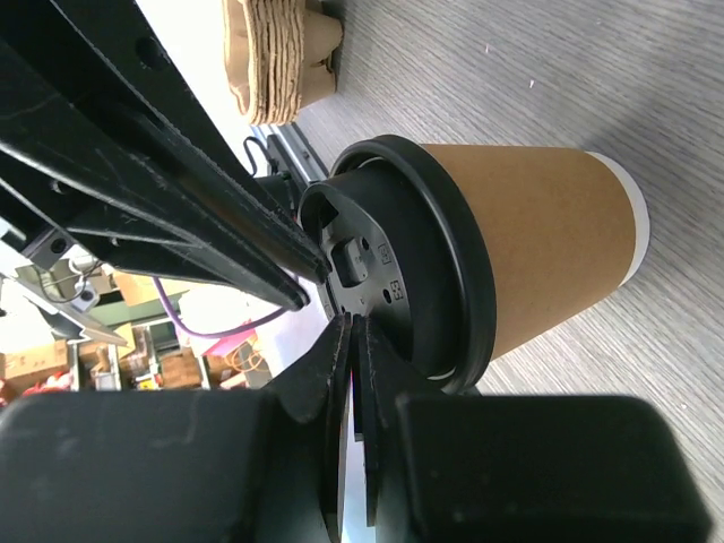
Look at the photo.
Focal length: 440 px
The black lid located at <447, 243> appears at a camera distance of 113 millimeters.
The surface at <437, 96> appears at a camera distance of 257 millimeters.
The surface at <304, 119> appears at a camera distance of 463 millimeters.
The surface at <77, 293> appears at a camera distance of 883 millimeters.
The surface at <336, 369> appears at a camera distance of 97 millimeters.
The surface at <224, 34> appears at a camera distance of 376 millimeters.
